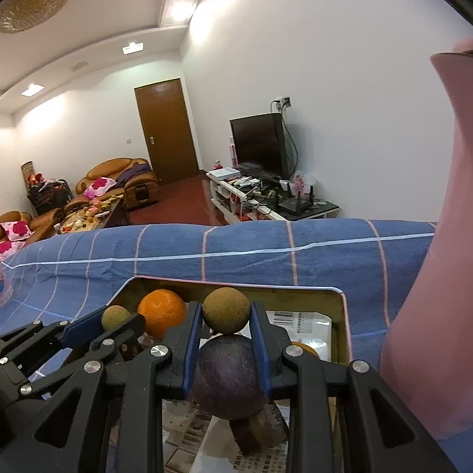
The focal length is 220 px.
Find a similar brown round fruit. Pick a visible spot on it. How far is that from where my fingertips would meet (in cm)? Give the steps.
Where the fingertips would meet: pixel (225, 312), depth ≈ 12.9 cm
Similar brown round fruit: pixel (225, 315), depth ≈ 10.7 cm
Ahead = object depth - fingertip depth = 10.7 - 12.9 = -2.2 cm
Right of the fingertips ≈ 0.0 cm
Down from the fingertips ≈ -0.5 cm
Straight-line distance = √(ahead² + right² + down²) = √((-2.2)² + 0.0² + (-0.5)²) = 2.3 cm
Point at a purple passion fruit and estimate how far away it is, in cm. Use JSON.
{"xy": [227, 378], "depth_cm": 9.1}
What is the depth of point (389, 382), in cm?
10.4
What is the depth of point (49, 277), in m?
0.306
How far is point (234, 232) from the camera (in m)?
0.235
